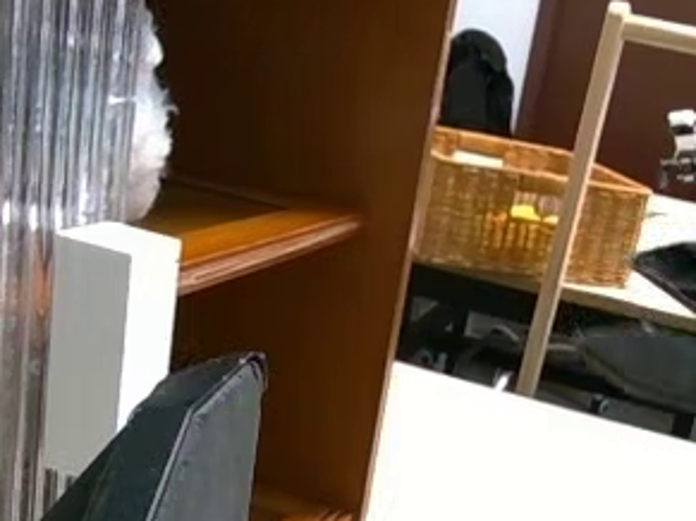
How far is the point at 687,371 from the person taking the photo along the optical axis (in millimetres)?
311

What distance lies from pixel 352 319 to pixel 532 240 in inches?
27.61

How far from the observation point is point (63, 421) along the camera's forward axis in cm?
24.2

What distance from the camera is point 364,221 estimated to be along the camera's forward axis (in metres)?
0.443

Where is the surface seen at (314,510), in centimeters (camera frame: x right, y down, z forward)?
(-1.7, 13.1, 49.1)

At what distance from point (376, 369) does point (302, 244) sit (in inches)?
4.13

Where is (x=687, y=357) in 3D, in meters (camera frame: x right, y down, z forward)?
(0.115, 0.033, 0.310)

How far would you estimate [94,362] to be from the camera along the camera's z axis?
0.241 meters

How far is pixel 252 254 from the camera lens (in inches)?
13.56

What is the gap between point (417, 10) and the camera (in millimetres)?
420

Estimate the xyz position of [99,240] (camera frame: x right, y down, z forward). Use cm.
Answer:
(-6.0, -0.4, 24.0)

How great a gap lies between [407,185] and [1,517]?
0.248 metres

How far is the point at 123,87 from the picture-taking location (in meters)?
0.242

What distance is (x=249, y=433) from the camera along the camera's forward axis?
10.8cm

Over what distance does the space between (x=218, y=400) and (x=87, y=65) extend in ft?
0.495

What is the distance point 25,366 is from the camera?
0.762ft
